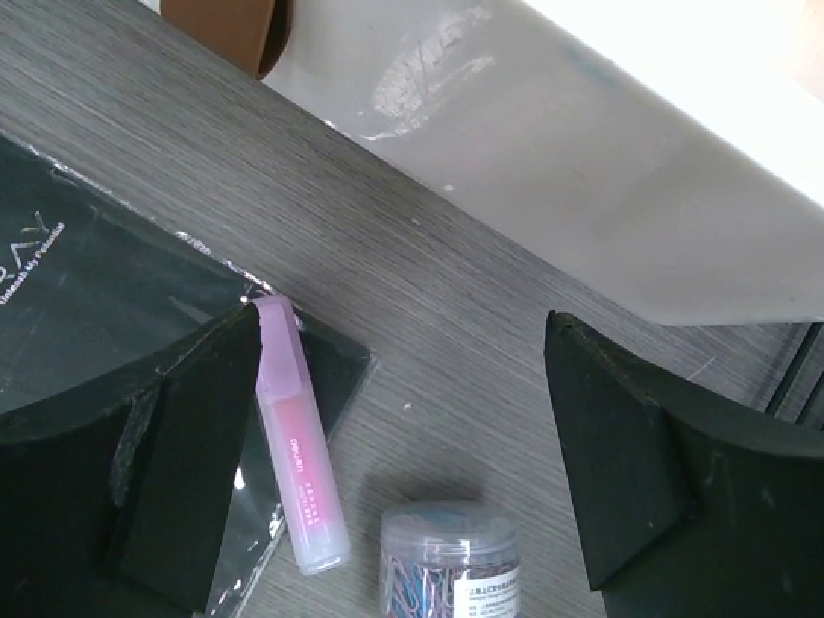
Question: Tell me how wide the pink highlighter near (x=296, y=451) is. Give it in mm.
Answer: 23 mm

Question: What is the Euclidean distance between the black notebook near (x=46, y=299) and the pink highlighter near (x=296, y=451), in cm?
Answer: 12.5 cm

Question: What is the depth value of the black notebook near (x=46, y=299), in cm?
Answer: 25.1 cm

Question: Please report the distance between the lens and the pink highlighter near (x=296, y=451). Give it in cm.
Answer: 25.1 cm

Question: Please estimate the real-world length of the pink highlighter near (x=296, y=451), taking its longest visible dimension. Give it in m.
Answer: 0.116 m

